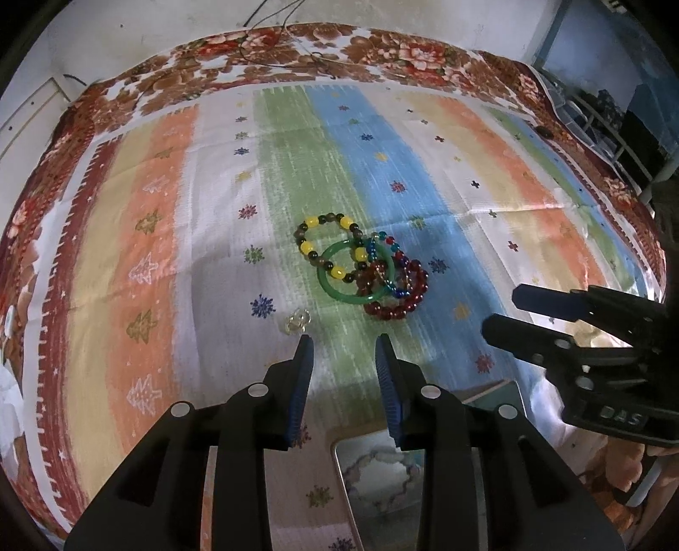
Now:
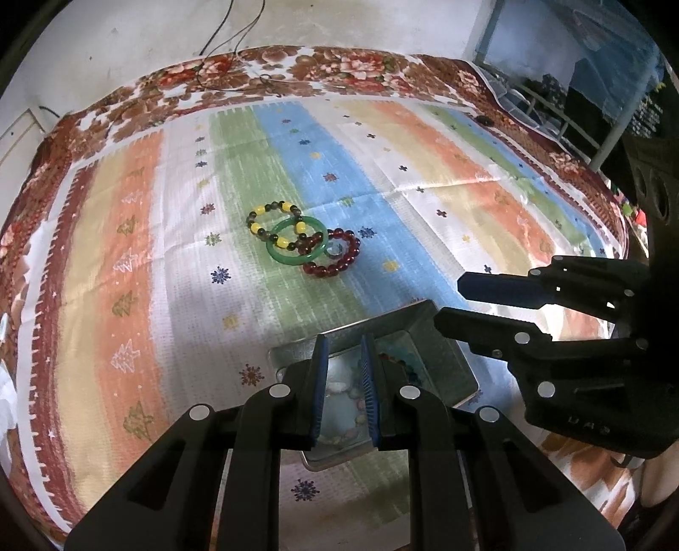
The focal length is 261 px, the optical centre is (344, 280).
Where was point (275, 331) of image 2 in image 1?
[328, 386]
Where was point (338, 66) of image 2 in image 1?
[396, 52]
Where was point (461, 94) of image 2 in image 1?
[521, 99]
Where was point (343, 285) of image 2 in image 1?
[410, 333]
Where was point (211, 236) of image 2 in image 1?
[251, 250]
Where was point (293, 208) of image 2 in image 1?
[353, 227]
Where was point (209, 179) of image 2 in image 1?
[252, 171]
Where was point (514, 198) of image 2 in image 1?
[577, 230]
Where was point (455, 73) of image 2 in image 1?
[516, 76]
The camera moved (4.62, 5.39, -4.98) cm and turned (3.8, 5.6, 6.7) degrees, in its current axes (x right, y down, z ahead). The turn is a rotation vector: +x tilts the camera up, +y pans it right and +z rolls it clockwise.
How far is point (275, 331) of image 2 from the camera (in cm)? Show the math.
In image 1: (328, 386)
Lens distortion: too large to triangulate
Depth by eye ≈ 24.8 cm
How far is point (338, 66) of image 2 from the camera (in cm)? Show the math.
In image 1: (396, 52)
Lens distortion: too large to triangulate
Depth by eye ≈ 68.8 cm
